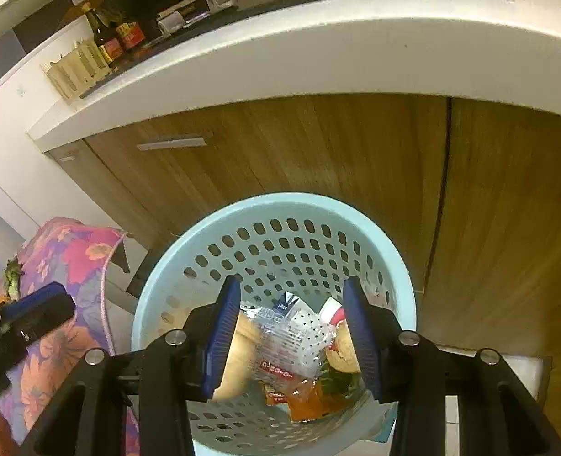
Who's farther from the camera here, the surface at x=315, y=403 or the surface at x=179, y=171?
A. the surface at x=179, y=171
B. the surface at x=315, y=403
A
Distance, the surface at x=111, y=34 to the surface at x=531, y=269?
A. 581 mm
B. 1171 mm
B
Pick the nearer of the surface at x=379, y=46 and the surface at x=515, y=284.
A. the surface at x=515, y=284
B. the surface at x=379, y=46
B
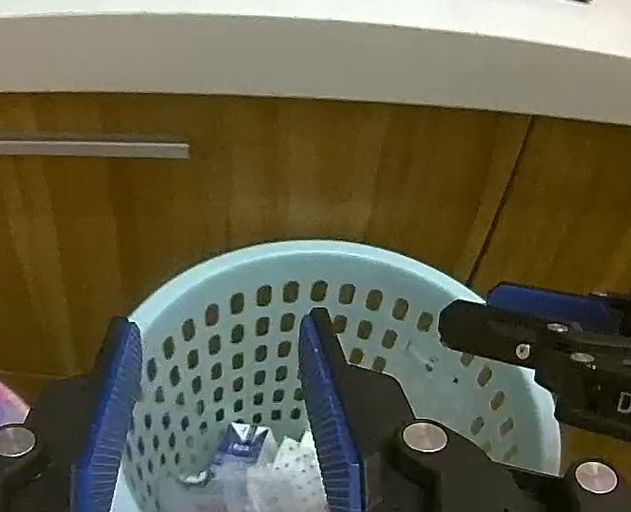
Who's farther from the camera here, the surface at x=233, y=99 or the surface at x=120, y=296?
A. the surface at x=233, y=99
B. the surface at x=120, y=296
B
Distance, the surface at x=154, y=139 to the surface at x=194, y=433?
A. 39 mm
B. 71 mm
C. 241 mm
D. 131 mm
C
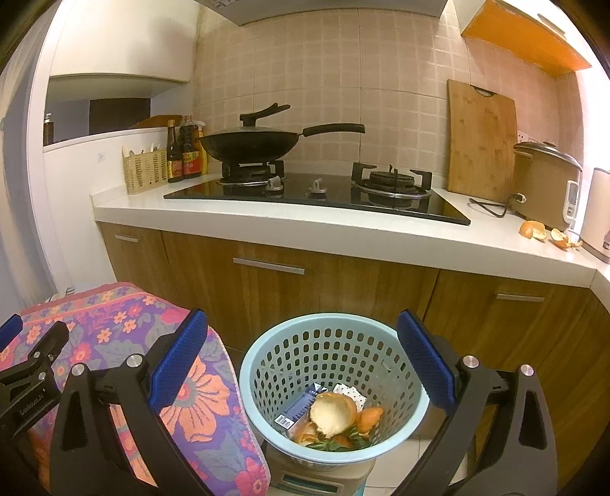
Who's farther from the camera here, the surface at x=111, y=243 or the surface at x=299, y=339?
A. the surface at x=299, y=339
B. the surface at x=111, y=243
B
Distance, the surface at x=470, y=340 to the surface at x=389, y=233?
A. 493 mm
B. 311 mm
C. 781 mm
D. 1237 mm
B
